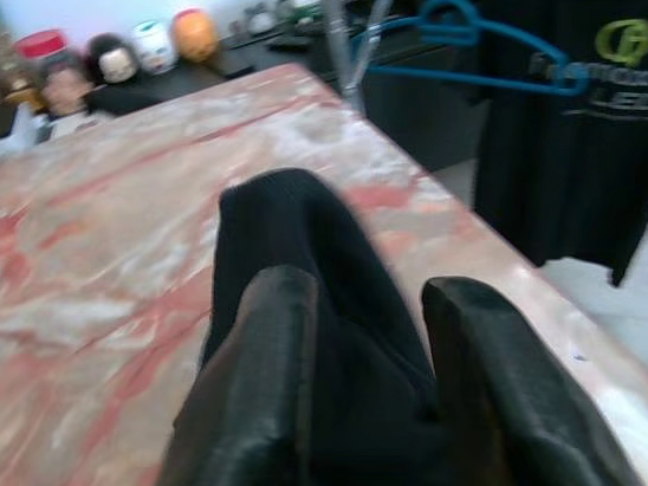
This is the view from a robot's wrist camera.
Which sits closer to the camera, the point at (x=597, y=384) or the point at (x=621, y=264), in this frame?
a. the point at (x=597, y=384)
b. the point at (x=621, y=264)
a
Which sits closer to the camera, the point at (x=83, y=329) or the point at (x=580, y=199), in this frame?
a. the point at (x=580, y=199)
b. the point at (x=83, y=329)
b
Which sits closer to the camera, the point at (x=311, y=122) or the point at (x=598, y=339), in this frame?
a. the point at (x=598, y=339)
b. the point at (x=311, y=122)
a
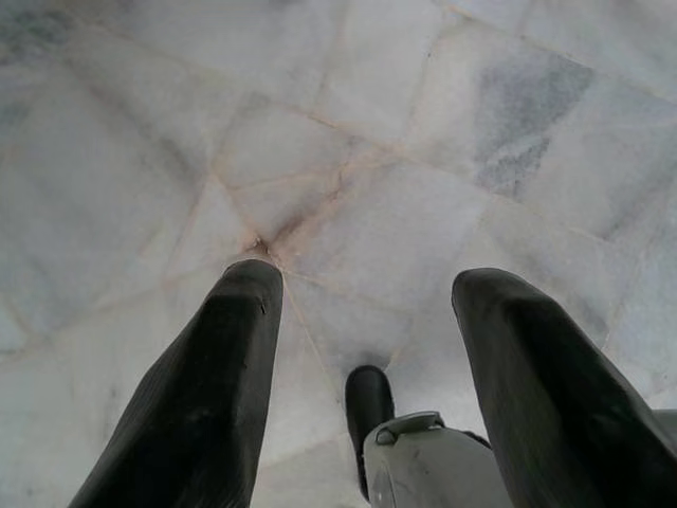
Which sits closer to the camera, the point at (x=402, y=342) or the point at (x=222, y=319), in this frame?
a. the point at (x=402, y=342)
b. the point at (x=222, y=319)
b
